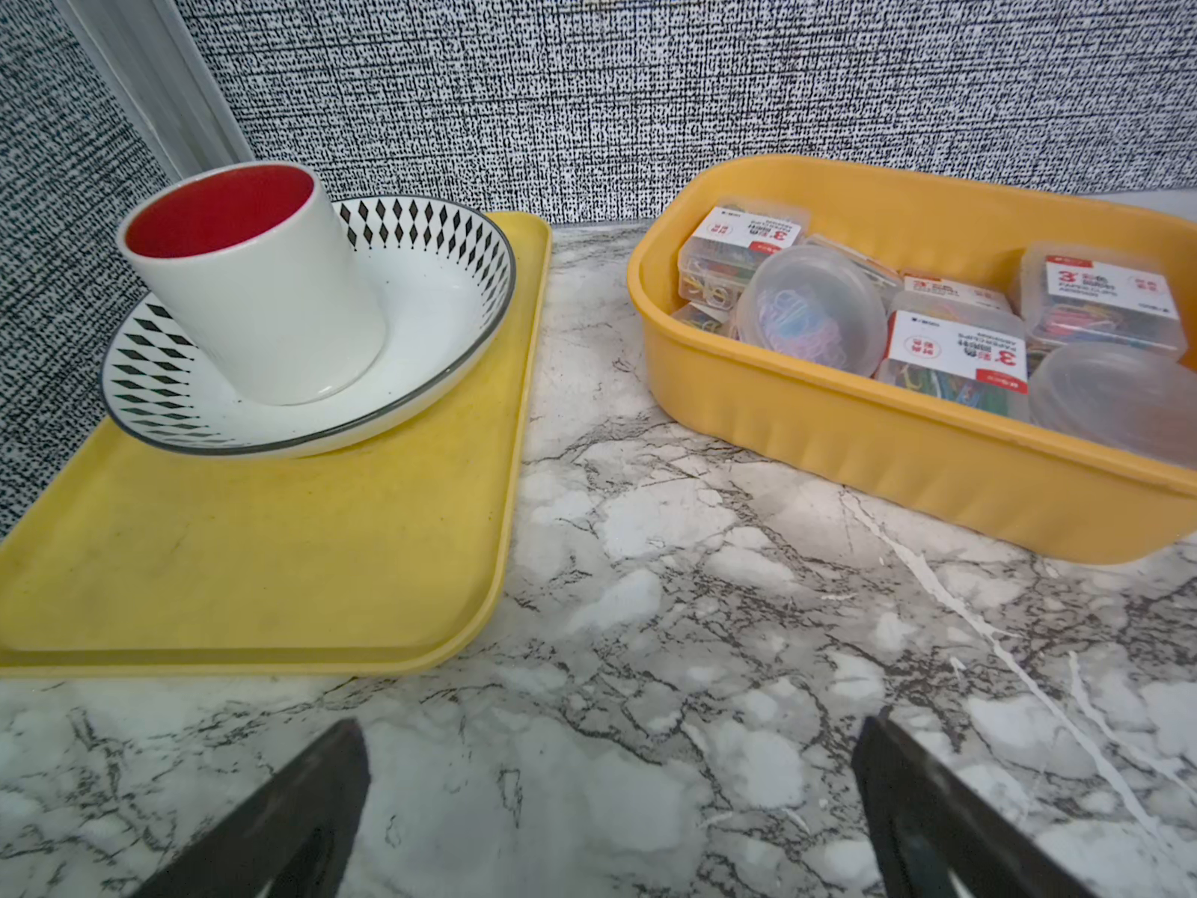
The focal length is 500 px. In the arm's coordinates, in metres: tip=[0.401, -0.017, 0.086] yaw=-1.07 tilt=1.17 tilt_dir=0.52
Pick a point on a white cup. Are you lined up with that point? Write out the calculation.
White cup: pixel (286, 275)
Spot straight below the gripper: (615, 807)
Error right in the image ≈ -0.134 m
Error up in the image ≈ 0.167 m
Image right, in the arm's axes = (cos(yaw), sin(yaw)) = (cos(-1.07), sin(-1.07)) = (0.480, -0.877)
Image up, in the arm's axes = (-sin(yaw), cos(yaw)) = (0.877, 0.480)
Move = error right × image right + error up × image up = -0.134 × (0.480, -0.877) + 0.167 × (0.877, 0.480) = (0.082, 0.198) m
Goal = tip + move = (0.401, -0.017) + (0.082, 0.198) = (0.483, 0.181) m
Distance to move = √(0.082² + 0.198²) = 0.214 m
Lined up (within 0.02 m)? 0.214 ≥ 0.02, so no
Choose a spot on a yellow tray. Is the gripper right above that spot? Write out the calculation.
Yellow tray: pixel (1079, 500)
Spot straight below the gripper: (615, 807)
Error right in the image ≈ 0.156 m
Error up in the image ≈ 0.074 m
Image right, in the arm's axes = (cos(yaw), sin(yaw)) = (cos(-1.07), sin(-1.07)) = (0.480, -0.877)
Image up, in the arm's axes = (-sin(yaw), cos(yaw)) = (0.877, 0.480)
Move = error right × image right + error up × image up = 0.156 × (0.480, -0.877) + 0.074 × (0.877, 0.480) = (0.140, -0.101) m
Goal = tip + move = (0.401, -0.017) + (0.140, -0.101) = (0.541, -0.118) m
Distance to move = √(0.140² + (-0.101)²) = 0.173 m
Lined up (within 0.02 m)? 0.173 ≥ 0.02, so no
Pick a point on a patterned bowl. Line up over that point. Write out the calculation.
Patterned bowl: pixel (435, 257)
Spot straight below the gripper: (615, 807)
Error right in the image ≈ -0.108 m
Error up in the image ≈ 0.269 m
Image right, in the arm's axes = (cos(yaw), sin(yaw)) = (cos(-1.07), sin(-1.07)) = (0.480, -0.877)
Image up, in the arm's axes = (-sin(yaw), cos(yaw)) = (0.877, 0.480)
Move = error right × image right + error up × image up = -0.108 × (0.480, -0.877) + 0.269 × (0.877, 0.480) = (0.184, 0.224) m
Goal = tip + move = (0.401, -0.017) + (0.184, 0.224) = (0.585, 0.207) m
Distance to move = √(0.184² + 0.224²) = 0.290 m
Lined up before the move (within 0.02 m)? 0.290 ≥ 0.02, so no
